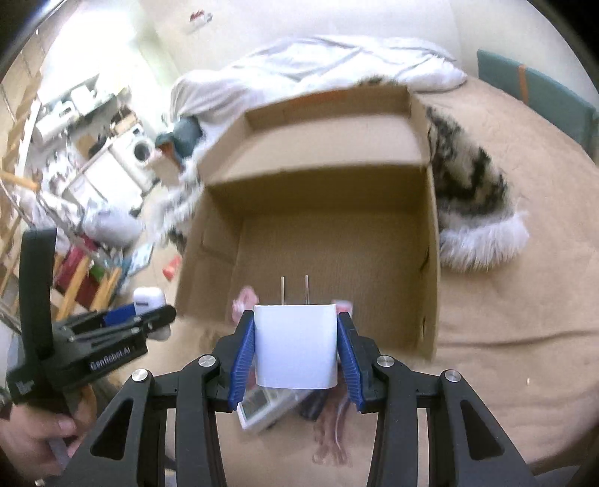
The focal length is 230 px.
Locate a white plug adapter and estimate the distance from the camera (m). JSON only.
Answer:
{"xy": [295, 344], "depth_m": 0.105}

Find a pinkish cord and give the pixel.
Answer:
(333,438)

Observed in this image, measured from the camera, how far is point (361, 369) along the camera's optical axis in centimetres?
7.4

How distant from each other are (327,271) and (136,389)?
0.864 feet

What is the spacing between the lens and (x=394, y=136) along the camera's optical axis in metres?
0.23

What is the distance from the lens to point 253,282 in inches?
13.20

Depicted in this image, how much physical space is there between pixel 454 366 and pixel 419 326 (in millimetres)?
67

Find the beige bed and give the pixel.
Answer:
(505, 318)

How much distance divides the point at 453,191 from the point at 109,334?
1.398 feet

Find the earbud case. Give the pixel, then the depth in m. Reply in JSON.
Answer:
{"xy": [149, 297], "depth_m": 0.177}

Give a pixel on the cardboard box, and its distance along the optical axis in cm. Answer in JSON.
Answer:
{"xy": [432, 262], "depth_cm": 17.6}

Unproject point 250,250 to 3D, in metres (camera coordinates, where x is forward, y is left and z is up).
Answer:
(0.354, 0.075, 0.015)

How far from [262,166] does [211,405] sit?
0.852 ft

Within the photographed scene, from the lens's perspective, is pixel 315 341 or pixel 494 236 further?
pixel 494 236

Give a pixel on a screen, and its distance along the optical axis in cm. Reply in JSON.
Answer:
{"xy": [261, 408], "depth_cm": 20.5}

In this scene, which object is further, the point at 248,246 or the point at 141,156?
the point at 141,156

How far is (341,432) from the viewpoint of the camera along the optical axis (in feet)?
0.64

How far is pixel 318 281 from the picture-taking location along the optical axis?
0.30 m

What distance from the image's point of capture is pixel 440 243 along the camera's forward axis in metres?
0.25

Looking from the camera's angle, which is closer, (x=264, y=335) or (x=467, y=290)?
(x=264, y=335)

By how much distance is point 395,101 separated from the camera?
0.27m

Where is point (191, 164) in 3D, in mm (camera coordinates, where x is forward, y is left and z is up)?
(438, 235, 210)

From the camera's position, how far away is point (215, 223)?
1.030 feet
